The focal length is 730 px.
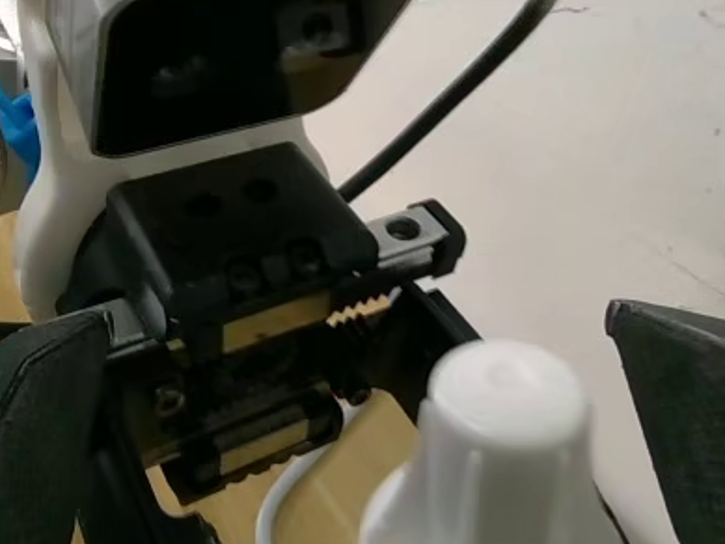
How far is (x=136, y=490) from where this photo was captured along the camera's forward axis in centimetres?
10.8

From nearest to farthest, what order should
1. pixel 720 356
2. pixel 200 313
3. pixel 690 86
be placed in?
1. pixel 720 356
2. pixel 200 313
3. pixel 690 86

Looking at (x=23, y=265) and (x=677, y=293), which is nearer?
(x=23, y=265)

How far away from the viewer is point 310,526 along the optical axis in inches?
13.13

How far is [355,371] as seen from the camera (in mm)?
151

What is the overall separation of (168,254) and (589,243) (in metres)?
0.241

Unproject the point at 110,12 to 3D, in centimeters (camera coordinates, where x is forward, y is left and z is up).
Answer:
(7.8, 2.8, 2.9)

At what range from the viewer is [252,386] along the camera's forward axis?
13.7cm

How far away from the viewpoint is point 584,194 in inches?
12.35

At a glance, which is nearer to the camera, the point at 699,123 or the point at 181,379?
the point at 181,379

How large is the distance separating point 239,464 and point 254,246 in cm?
4.8

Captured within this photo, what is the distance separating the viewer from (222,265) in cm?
11.8

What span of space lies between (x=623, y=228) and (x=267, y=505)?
0.199m

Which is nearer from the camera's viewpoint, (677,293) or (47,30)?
(47,30)

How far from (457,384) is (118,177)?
0.240 feet

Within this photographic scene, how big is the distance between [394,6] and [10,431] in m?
0.073

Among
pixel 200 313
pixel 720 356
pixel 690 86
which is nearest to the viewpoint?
pixel 720 356

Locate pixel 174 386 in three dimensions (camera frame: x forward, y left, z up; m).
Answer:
(0.124, 0.033, -0.020)

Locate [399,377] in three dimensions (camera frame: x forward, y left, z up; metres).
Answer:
(0.150, -0.007, -0.022)

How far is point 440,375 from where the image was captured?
0.287ft

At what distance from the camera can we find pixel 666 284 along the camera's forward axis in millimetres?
296

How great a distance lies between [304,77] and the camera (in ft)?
0.368

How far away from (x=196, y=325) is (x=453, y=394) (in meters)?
0.047
